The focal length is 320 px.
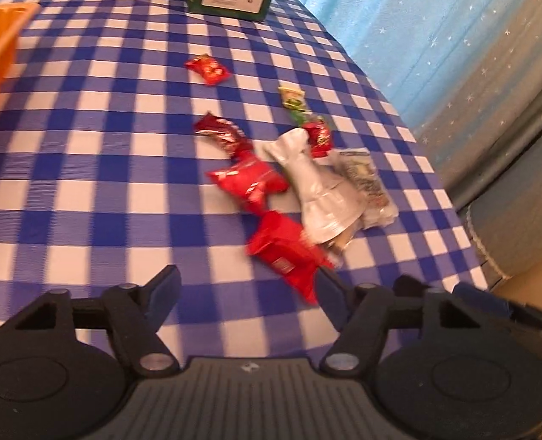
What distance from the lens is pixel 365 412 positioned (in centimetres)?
4.9

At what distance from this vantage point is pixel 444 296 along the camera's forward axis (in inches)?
3.43

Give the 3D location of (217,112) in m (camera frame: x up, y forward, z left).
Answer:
(0.106, 0.299, 0.052)

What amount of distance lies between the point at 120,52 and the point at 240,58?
15.0 cm

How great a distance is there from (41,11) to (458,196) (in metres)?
1.439

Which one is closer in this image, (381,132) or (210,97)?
(210,97)

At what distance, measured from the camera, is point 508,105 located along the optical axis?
821 millimetres

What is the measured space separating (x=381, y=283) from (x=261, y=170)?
0.140 m

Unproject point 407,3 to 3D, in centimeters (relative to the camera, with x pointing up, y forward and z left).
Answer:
(56.3, 64.4, -37.8)

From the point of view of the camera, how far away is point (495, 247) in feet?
3.252

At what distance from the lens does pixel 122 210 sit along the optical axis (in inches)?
8.31

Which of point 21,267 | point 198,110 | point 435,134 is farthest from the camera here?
point 435,134

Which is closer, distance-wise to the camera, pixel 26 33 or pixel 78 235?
pixel 78 235

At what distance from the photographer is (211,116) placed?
0.910 feet

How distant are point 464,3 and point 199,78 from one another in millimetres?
832

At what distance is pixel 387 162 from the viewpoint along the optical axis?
35.6cm

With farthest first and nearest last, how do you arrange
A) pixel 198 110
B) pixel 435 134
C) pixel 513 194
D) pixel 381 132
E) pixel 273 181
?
pixel 435 134, pixel 513 194, pixel 381 132, pixel 198 110, pixel 273 181

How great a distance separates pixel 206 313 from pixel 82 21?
1.311 feet

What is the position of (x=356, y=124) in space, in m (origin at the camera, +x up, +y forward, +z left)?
(0.118, 0.376, -0.108)

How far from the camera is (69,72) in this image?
0.256m

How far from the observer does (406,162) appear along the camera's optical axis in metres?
0.372

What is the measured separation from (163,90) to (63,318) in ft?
0.901

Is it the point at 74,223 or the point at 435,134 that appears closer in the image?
the point at 74,223
